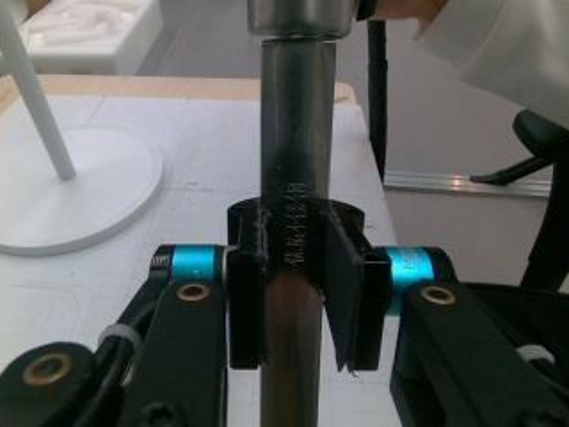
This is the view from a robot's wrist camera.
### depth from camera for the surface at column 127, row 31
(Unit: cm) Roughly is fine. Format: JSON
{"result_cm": 185}

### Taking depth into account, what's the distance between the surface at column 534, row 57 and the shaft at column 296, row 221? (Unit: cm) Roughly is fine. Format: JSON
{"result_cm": 34}

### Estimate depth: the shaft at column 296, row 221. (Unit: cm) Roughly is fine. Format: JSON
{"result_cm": 9}

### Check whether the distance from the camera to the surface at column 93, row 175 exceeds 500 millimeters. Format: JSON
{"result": false}

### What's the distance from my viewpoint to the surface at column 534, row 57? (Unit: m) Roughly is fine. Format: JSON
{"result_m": 0.34}

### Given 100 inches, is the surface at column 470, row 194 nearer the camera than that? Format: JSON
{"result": true}

